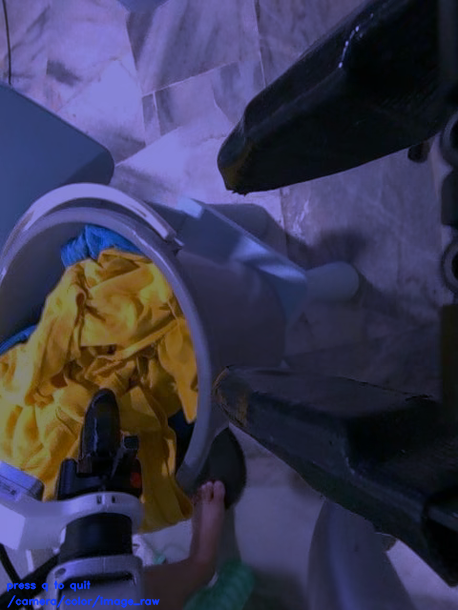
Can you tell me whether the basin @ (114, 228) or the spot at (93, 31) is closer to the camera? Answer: The basin @ (114, 228)
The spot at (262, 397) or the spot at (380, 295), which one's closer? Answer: The spot at (262, 397)
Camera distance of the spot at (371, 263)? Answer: 81.1 cm
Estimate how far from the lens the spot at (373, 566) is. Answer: 42.9 cm
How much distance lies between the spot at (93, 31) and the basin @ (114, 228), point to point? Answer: 104.8 cm
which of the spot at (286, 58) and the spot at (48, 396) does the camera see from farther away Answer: The spot at (286, 58)
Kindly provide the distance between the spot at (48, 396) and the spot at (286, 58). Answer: 85.4 cm
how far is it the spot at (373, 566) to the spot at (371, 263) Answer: 55.5 cm
